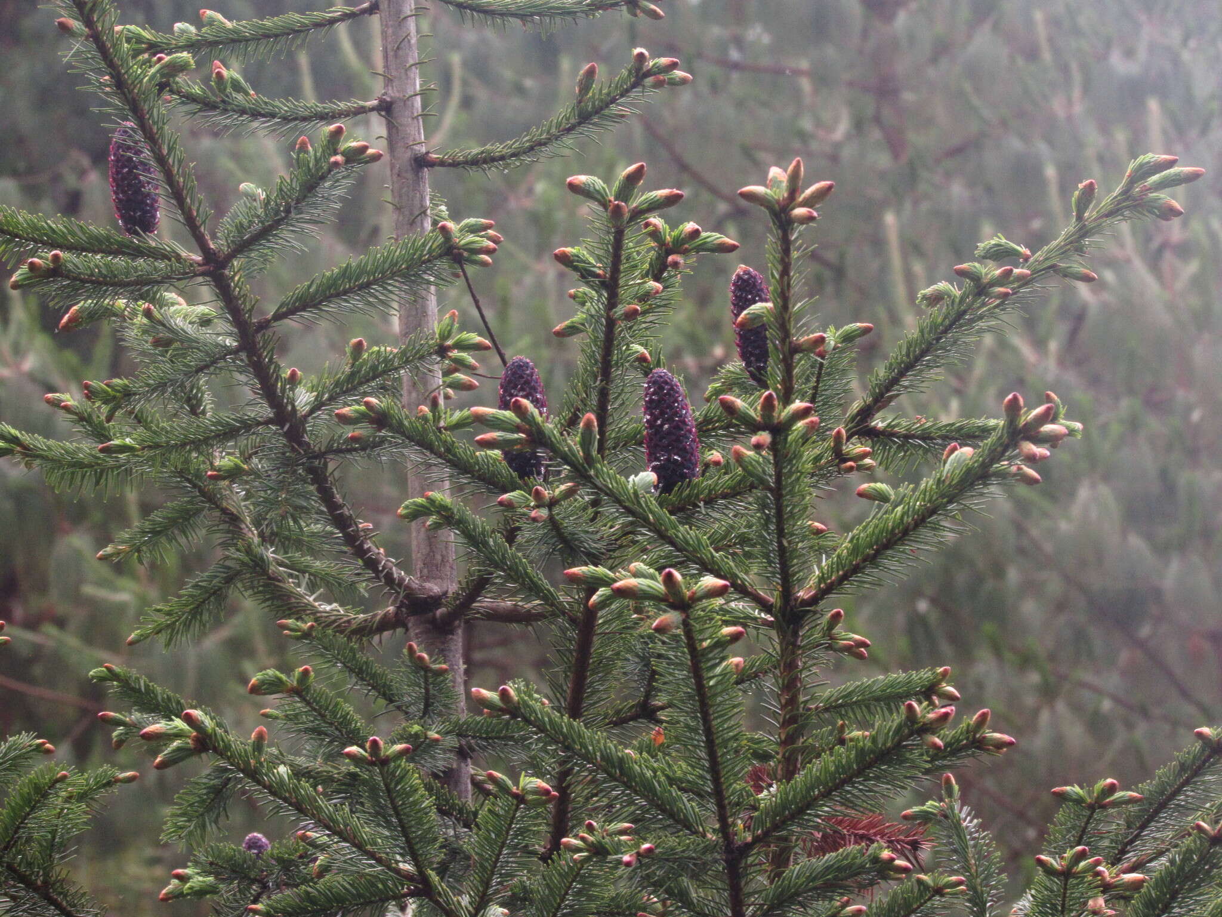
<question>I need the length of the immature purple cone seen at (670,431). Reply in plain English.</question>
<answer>About 72 millimetres.</answer>
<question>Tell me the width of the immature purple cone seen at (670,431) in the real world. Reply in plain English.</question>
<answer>My estimate is 30 millimetres.</answer>
